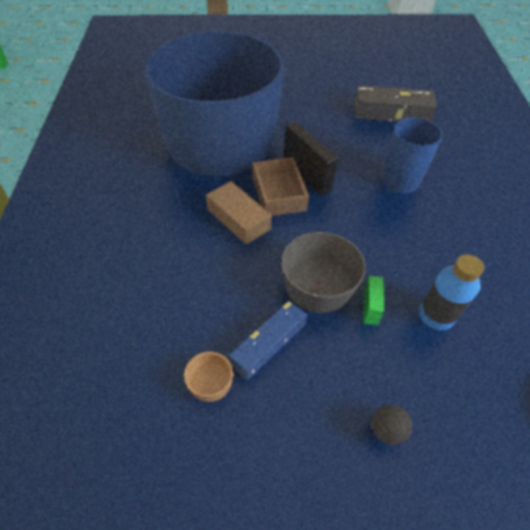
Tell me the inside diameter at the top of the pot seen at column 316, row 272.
0.106 m

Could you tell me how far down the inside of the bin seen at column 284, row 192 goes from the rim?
0.025 m

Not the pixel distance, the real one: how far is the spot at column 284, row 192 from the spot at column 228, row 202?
0.106 m

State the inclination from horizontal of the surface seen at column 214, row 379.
0 degrees

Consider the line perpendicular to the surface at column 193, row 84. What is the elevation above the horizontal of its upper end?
6 degrees

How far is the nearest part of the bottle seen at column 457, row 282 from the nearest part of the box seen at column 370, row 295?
0.055 m

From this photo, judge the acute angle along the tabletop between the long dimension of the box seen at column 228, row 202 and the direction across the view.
49 degrees

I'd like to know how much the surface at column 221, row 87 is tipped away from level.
83 degrees

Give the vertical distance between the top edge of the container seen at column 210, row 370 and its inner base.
0.022 m

